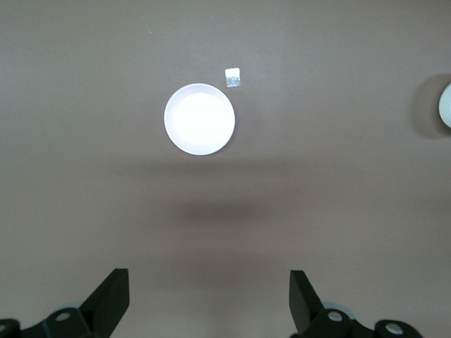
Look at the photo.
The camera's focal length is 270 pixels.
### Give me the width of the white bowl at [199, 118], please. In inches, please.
5.1

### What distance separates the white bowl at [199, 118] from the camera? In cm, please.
50.4

